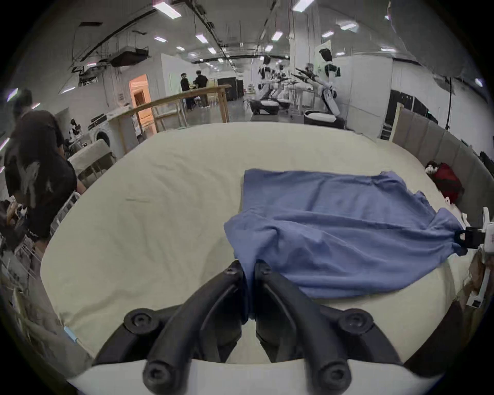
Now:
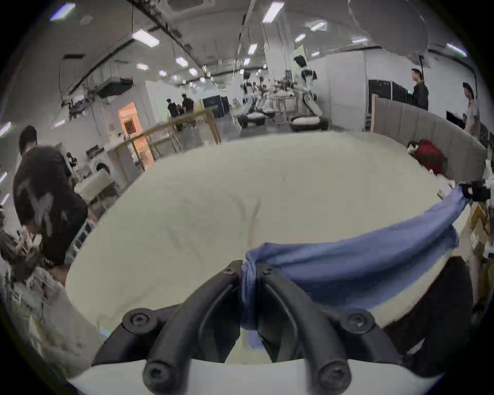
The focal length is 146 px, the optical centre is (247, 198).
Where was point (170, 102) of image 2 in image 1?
[184, 77]
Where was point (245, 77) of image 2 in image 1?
[265, 62]
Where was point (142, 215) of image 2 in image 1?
[120, 192]
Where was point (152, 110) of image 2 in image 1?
[164, 84]
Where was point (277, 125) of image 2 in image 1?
[290, 116]
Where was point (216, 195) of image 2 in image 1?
[208, 180]
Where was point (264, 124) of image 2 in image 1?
[277, 114]
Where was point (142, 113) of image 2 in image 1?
[154, 86]
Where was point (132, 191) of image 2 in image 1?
[121, 164]
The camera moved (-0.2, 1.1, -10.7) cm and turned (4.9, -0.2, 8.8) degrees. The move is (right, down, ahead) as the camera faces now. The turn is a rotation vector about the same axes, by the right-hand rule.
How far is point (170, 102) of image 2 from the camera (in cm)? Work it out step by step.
Match in image 1: (184, 77)
Lens distortion: too large to triangulate
Depth ≈ 418.1 cm
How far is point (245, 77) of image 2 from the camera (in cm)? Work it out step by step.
Match in image 1: (265, 62)
Lens distortion: too large to triangulate
Depth ≈ 278.9 cm
